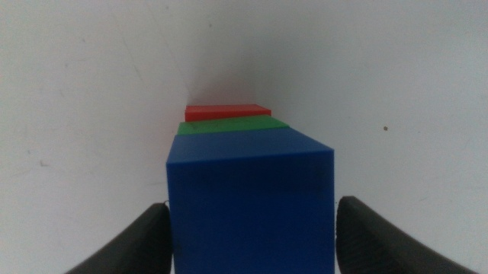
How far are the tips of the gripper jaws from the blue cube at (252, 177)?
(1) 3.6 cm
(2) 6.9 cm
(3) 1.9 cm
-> 3
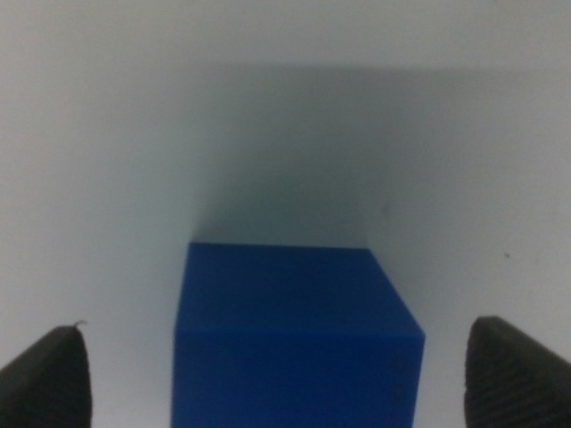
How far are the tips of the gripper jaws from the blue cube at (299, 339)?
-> 1.3 cm
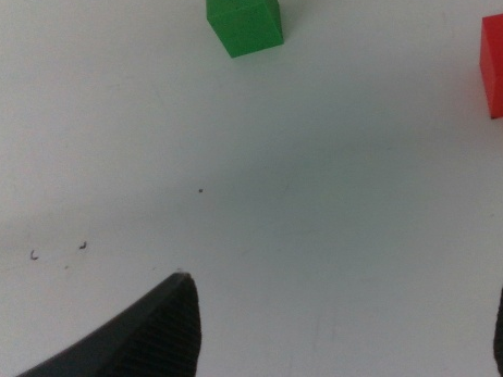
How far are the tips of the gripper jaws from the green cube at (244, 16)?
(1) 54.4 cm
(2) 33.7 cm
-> 2
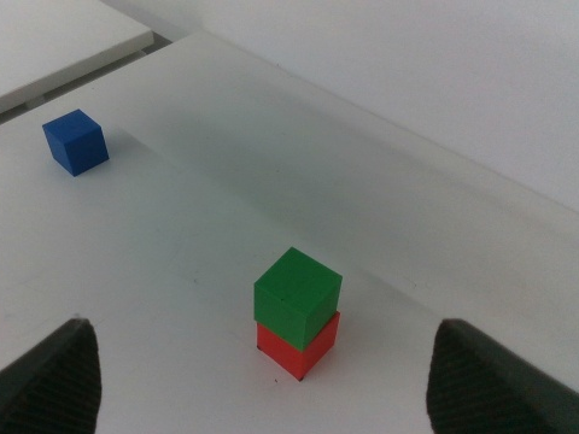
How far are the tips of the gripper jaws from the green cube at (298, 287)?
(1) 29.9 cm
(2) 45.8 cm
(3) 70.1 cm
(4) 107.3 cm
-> 1
